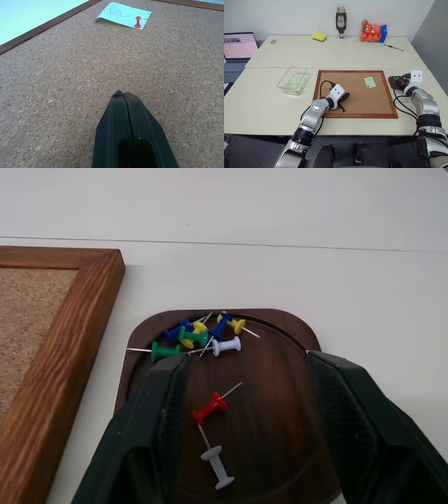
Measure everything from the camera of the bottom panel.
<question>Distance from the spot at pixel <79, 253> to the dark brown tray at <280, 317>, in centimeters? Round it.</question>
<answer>~13 cm</answer>
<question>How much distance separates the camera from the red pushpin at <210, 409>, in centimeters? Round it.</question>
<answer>~12 cm</answer>
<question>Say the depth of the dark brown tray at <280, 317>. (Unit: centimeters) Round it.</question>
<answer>~15 cm</answer>
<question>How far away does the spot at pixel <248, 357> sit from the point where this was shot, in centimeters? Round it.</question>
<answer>~14 cm</answer>
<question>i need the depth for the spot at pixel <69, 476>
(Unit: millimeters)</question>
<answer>~106 mm</answer>
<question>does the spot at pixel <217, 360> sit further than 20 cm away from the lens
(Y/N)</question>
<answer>N</answer>
